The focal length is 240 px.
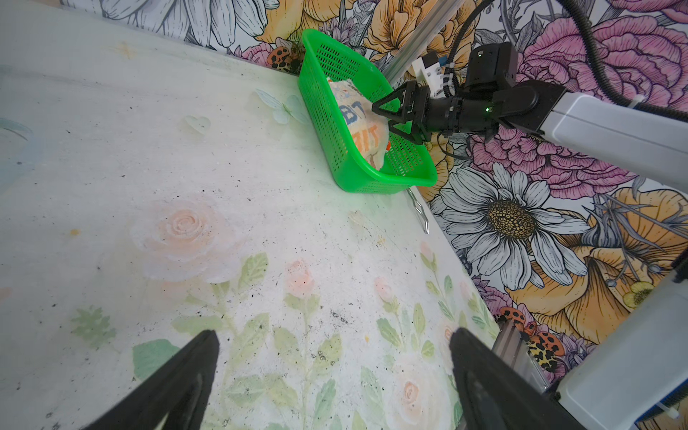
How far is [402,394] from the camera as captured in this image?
1.107 ft

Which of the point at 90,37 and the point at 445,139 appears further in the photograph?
the point at 445,139

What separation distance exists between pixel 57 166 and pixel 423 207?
0.64 meters

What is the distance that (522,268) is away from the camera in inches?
23.41

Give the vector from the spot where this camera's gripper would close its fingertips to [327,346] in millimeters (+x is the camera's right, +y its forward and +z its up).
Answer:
(-9, 214, -115)

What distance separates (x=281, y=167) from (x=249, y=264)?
0.17 metres

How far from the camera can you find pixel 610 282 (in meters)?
0.49

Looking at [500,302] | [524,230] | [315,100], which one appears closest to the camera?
[315,100]

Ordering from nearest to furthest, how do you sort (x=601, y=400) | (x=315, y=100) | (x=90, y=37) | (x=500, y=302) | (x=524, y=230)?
(x=601, y=400), (x=90, y=37), (x=315, y=100), (x=524, y=230), (x=500, y=302)

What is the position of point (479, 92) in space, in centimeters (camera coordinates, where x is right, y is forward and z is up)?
(24.4, 40.6, 18.1)

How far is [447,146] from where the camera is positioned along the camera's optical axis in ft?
2.25

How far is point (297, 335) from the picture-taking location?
29.3 centimetres

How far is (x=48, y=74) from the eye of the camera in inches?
10.70

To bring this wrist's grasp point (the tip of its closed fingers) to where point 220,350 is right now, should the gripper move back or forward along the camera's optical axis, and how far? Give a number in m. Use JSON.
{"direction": "forward", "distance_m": 0.148}

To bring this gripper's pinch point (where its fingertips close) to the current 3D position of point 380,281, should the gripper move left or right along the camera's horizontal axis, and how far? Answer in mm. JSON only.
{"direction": "right", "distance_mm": 78}

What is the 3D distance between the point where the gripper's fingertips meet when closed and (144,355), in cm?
21.3

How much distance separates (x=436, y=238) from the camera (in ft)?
1.97

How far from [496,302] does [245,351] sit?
2.159 ft

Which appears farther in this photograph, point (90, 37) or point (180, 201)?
point (90, 37)

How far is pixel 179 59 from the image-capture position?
39.5 cm

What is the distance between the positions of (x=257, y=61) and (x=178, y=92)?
0.24 metres

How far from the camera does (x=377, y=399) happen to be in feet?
1.02

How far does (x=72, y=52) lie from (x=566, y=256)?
917 mm

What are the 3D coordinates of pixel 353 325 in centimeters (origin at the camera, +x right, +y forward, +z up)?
(2.6, 34.5, -15.8)

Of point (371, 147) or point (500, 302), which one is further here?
point (500, 302)

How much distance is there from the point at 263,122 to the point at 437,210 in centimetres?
54.3

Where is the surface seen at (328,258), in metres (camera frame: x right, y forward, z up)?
(-0.010, 0.376, -0.075)
